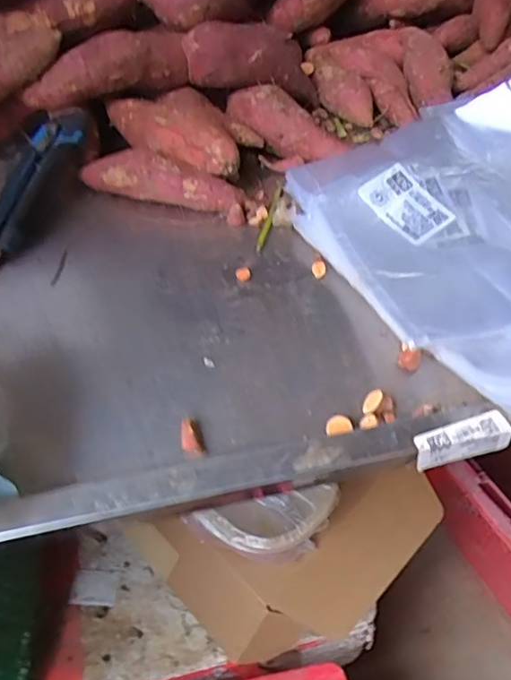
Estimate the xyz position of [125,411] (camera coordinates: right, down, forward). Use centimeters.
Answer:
(-7.5, 4.1, 31.5)

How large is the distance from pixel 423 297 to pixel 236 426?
134mm

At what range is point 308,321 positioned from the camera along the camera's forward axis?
0.349 metres

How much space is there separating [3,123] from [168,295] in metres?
0.262

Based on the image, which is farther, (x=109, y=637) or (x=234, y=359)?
(x=109, y=637)

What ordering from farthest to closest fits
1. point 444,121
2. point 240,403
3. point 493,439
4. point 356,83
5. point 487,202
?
1. point 356,83
2. point 444,121
3. point 487,202
4. point 240,403
5. point 493,439

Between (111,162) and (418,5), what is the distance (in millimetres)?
348

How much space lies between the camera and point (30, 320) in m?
0.369

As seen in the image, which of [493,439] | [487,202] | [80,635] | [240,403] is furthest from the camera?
[80,635]

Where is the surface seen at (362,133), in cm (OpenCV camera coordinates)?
(9.8, -18.8, 49.7)

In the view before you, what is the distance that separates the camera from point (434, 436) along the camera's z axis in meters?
0.281

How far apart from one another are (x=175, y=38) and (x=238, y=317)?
0.925ft

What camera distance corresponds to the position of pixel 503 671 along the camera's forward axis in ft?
2.902

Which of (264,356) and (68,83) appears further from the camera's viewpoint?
(68,83)

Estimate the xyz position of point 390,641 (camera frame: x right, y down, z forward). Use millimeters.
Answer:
(223, 498, 922)

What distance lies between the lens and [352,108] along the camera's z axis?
0.492 meters

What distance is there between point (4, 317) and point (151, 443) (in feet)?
0.500

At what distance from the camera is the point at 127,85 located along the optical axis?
0.470 metres

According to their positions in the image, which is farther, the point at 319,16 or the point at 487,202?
the point at 319,16

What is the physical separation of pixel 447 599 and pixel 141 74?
0.967m

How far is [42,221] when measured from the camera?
42.3 centimetres

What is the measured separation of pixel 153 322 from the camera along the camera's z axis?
0.355 m

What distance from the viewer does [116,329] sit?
35.2 centimetres
